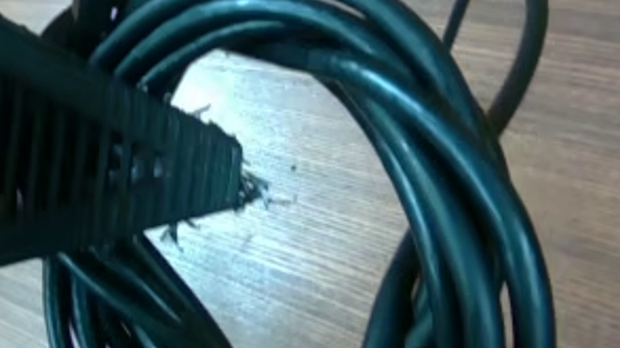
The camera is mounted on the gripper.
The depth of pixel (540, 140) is 35 cm.
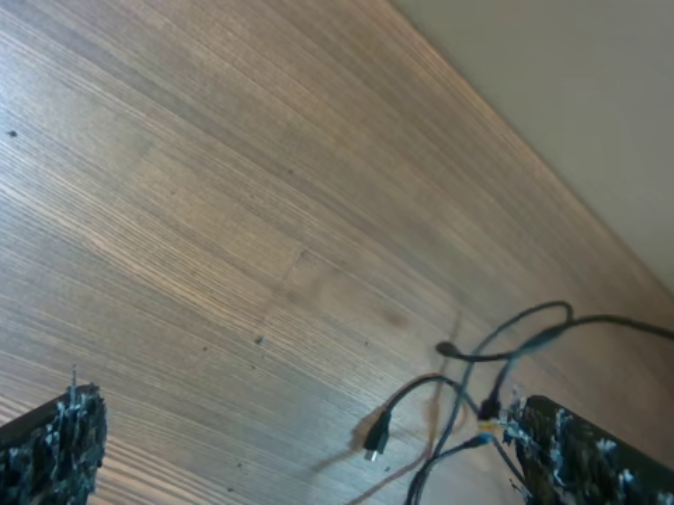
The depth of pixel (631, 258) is 71 cm.
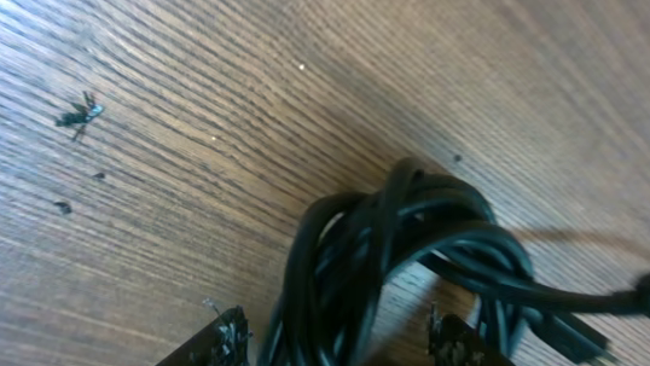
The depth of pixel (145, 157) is 11 cm.
